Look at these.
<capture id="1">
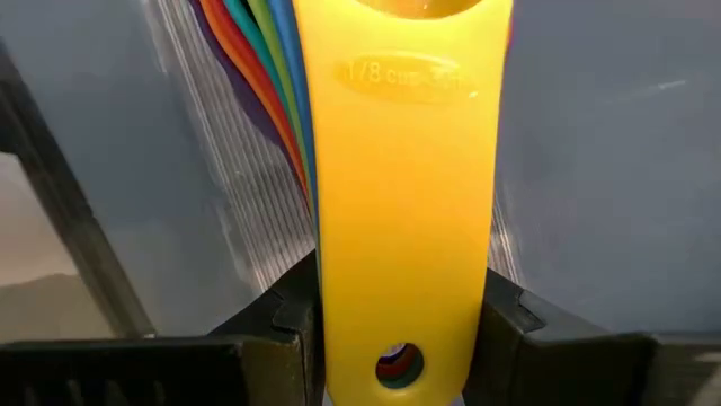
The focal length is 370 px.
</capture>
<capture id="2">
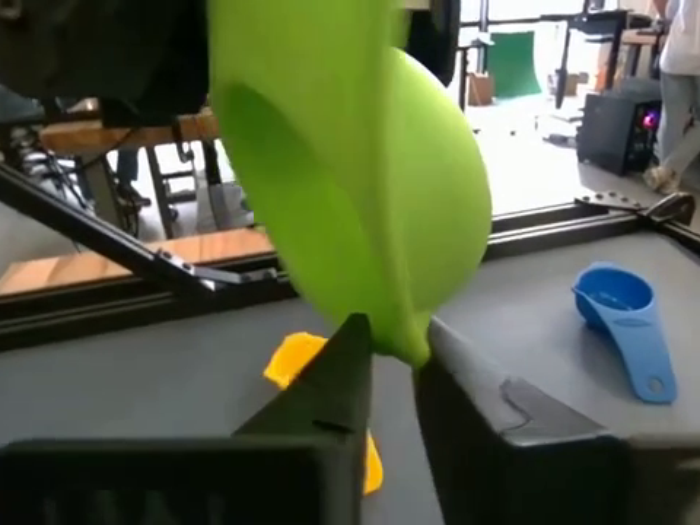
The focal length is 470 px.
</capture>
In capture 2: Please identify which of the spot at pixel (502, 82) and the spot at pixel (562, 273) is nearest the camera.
The spot at pixel (562, 273)
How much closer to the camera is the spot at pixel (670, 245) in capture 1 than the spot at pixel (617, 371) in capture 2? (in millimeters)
181 mm
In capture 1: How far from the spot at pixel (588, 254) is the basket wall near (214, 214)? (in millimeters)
183 mm
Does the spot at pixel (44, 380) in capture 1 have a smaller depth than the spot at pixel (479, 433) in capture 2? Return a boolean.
True
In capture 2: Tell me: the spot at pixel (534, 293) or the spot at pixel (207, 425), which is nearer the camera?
The spot at pixel (207, 425)
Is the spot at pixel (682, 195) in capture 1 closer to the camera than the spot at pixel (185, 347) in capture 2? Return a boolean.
True
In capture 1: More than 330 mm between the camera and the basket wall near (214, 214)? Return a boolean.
False
